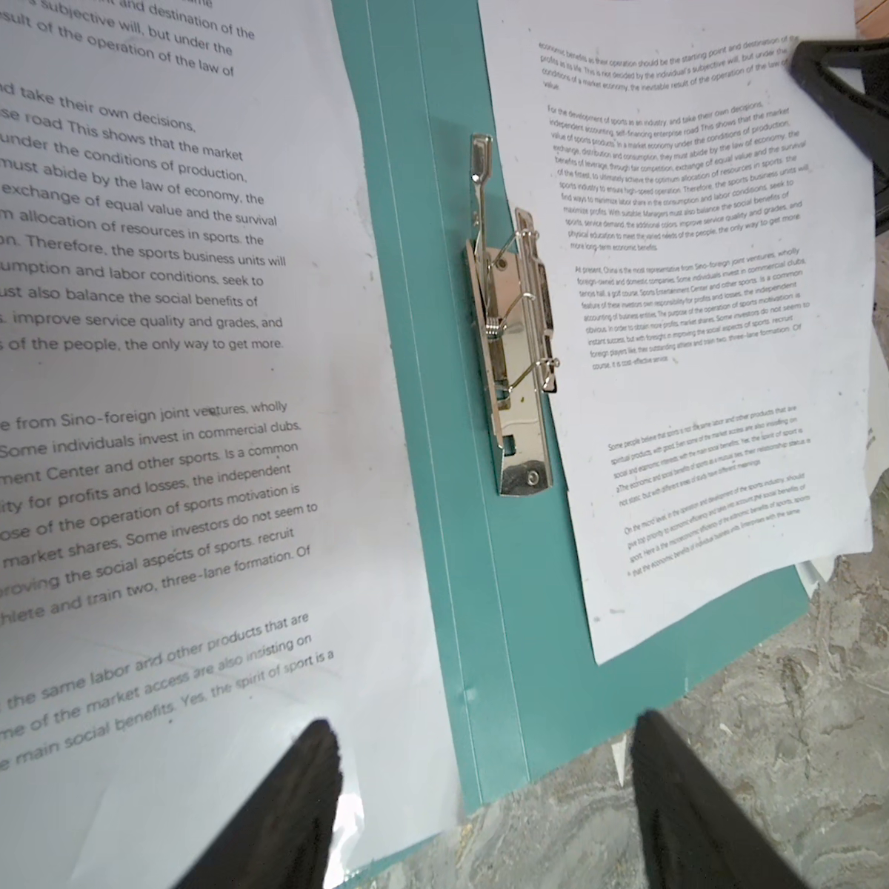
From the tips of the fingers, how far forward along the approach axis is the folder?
7.9 cm
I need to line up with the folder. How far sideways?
2.4 cm right
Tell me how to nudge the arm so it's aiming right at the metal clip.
1.1 cm right, 5.9 cm up
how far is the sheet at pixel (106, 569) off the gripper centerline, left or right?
10.1 cm left
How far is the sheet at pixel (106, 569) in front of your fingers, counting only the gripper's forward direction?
4.7 cm
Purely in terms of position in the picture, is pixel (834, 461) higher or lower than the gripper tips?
higher
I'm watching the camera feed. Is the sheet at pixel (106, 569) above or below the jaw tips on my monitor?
above
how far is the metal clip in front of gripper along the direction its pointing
15.1 cm
